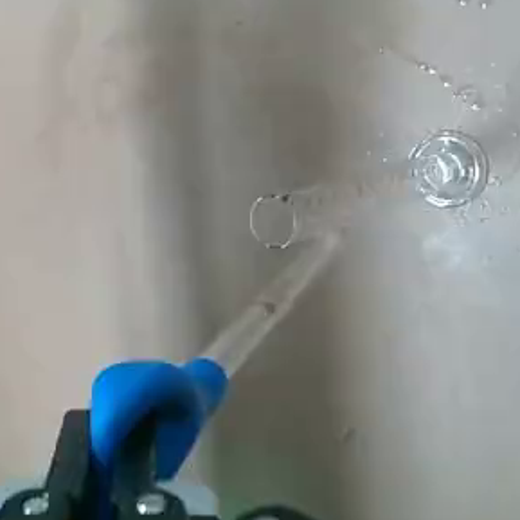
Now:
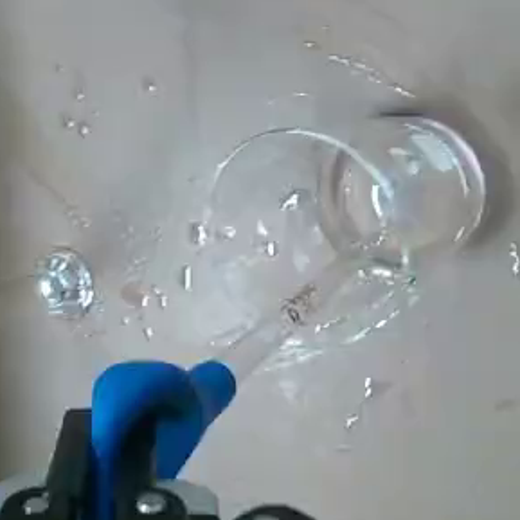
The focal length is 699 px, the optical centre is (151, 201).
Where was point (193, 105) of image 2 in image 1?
out of view
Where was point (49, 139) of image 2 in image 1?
[434, 20]
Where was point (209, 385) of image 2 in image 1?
on the gripper
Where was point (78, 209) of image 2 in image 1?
[471, 88]
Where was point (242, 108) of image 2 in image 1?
out of view
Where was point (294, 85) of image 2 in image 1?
out of view
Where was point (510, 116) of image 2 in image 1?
out of view
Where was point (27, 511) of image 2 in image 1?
on the gripper
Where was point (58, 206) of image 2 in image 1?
[443, 88]
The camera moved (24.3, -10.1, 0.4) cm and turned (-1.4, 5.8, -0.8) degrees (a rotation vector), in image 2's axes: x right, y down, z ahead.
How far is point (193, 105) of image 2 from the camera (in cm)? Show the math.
Same point in image 1: out of view, so can't triangulate
Estimated depth ≈ 44.9 cm
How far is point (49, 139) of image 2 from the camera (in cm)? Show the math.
Same point in image 1: (434, 20)
Lens distortion: small
With the camera's turn undone = (434, 20) rotated by (1.4, -5.8, 0.8) degrees = (359, 12)
Parallax in x = 359 − 49 = 310 px
Pixels from centre = 359 − 151 = 208 px
Depth = (focal length × move right − pixels from centre × move ahead) ÷ parallax = (699 × 24.3 − 208 × 0.4) ÷ 310 = (16985.7 − 83.2) ÷ 310 = 16902.5 ÷ 310 = 54.5 cm
